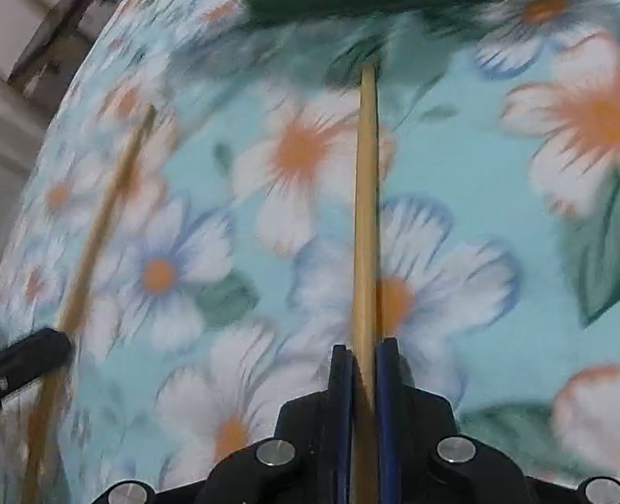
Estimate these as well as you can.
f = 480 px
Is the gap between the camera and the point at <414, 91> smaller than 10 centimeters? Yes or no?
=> No.
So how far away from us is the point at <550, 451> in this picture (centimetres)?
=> 9.1
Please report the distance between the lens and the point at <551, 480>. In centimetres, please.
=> 8.8
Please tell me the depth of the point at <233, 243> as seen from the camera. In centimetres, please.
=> 16.9
